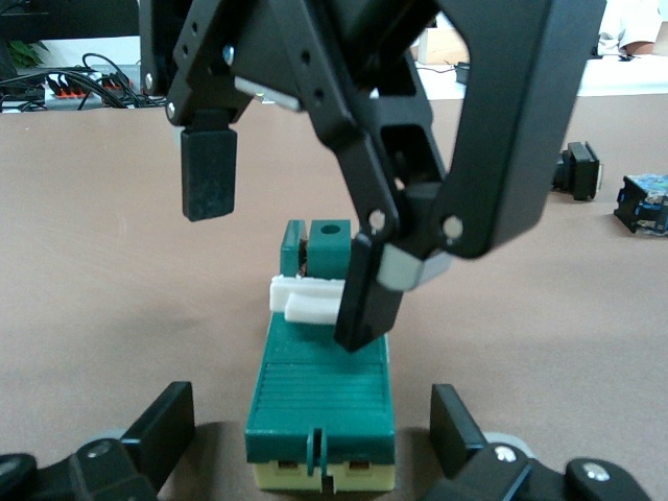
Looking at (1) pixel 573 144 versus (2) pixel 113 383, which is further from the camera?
(1) pixel 573 144

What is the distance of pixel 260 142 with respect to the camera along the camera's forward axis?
1.556ft

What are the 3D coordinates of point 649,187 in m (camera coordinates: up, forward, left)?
(0.045, 0.266, -0.207)

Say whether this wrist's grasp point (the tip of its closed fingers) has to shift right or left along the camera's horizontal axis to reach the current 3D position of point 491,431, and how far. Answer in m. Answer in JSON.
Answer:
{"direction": "right", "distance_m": 0.066}

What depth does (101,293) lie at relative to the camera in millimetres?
222

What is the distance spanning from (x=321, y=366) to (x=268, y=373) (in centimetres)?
1.7

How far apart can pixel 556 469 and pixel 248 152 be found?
1.304 ft

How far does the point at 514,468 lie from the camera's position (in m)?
0.099

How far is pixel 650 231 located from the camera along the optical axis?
0.268 meters

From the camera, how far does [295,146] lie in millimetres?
459

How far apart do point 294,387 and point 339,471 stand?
2.7cm

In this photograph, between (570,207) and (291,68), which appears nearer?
(291,68)

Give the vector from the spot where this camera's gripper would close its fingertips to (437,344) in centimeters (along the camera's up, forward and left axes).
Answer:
(2.1, 1.9, -5.6)

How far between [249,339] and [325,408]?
8.0 centimetres

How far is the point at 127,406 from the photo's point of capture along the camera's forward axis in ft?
0.517

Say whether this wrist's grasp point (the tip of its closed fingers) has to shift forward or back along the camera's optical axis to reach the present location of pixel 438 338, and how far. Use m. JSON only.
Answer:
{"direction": "forward", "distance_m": 0.022}

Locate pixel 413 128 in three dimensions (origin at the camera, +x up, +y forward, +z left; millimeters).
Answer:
(38, 123, -23)

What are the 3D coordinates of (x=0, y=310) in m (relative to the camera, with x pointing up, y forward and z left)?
(-0.029, 0.211, 0.177)

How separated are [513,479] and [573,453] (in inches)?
2.34

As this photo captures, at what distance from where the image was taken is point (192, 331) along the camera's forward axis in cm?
19.4

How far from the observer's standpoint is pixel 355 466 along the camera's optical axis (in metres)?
0.119

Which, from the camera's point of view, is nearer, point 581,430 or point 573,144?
point 581,430

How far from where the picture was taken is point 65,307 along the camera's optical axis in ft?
0.697

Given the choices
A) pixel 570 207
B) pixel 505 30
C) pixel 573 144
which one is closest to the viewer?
pixel 505 30

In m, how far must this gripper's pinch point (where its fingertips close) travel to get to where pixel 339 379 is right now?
0.046

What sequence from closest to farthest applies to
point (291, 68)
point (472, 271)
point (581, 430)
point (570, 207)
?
point (291, 68), point (581, 430), point (472, 271), point (570, 207)

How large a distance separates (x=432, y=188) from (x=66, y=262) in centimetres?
24.4
